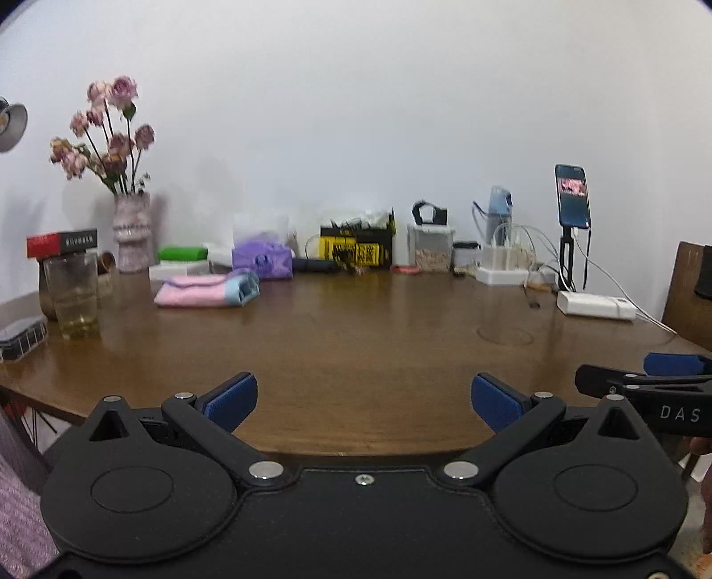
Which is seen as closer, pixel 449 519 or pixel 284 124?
pixel 449 519

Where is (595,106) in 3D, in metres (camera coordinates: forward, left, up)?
(0.850, -0.839, 0.683)

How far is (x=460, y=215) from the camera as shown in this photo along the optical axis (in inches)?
37.51

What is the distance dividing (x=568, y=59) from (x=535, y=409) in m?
1.339

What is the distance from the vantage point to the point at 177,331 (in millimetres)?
409

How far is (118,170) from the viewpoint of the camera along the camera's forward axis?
71.0 cm

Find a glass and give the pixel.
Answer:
(76, 294)

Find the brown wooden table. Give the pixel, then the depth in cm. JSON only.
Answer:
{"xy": [356, 348], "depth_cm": 39.1}

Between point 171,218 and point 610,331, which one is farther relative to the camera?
point 171,218

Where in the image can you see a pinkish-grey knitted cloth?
[18,512]

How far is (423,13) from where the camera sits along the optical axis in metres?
0.792

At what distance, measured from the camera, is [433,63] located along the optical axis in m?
0.839

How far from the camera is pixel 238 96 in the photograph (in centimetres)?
85.7

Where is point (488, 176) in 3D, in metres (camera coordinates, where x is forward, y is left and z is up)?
(0.921, -0.374, 0.357)

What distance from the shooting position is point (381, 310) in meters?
0.542

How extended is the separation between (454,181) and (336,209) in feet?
1.177

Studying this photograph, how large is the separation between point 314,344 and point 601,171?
114.6cm

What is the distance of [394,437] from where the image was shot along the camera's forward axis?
231mm

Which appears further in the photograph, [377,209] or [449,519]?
[377,209]

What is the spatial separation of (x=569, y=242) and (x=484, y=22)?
822 mm
